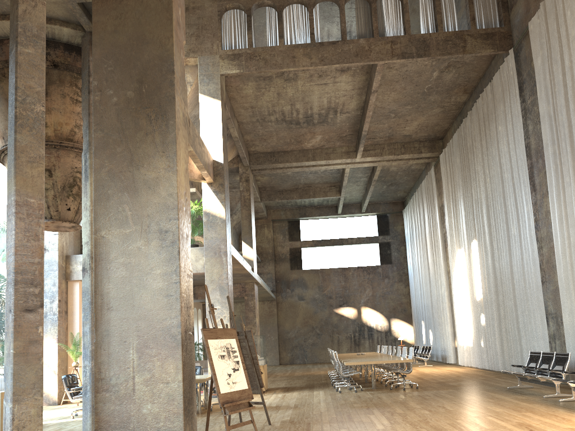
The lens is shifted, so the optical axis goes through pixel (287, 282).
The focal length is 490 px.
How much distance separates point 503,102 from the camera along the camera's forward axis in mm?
13713

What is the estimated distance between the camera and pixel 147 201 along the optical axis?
20.3 feet

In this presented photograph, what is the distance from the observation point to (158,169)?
6.23 m

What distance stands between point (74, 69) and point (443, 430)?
8092 mm

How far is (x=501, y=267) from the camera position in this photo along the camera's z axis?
1453 centimetres

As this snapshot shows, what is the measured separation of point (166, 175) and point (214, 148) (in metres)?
7.58

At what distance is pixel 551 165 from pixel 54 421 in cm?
1209

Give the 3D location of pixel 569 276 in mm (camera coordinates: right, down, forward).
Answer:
(6187, -128, 10842)

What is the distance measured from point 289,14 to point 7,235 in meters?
11.6

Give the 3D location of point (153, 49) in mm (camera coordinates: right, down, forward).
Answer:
(-1752, -3039, 6429)

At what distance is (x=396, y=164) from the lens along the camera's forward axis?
21.6 meters

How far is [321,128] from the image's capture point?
1889 cm

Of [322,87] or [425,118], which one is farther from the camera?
[425,118]

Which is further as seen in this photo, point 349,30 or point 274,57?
point 349,30

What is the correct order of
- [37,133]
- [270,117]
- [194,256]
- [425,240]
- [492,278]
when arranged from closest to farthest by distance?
[37,133] → [194,256] → [492,278] → [270,117] → [425,240]

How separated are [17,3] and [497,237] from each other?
13.1 meters

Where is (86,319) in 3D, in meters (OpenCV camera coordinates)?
(-2.96, 0.55, 7.26)

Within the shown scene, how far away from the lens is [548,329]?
1224 cm

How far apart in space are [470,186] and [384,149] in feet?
16.2

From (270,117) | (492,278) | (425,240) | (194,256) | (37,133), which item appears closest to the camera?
(37,133)

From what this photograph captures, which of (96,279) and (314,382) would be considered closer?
(96,279)

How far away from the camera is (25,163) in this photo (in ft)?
18.4

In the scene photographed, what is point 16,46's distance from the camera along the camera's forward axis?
5.71 meters
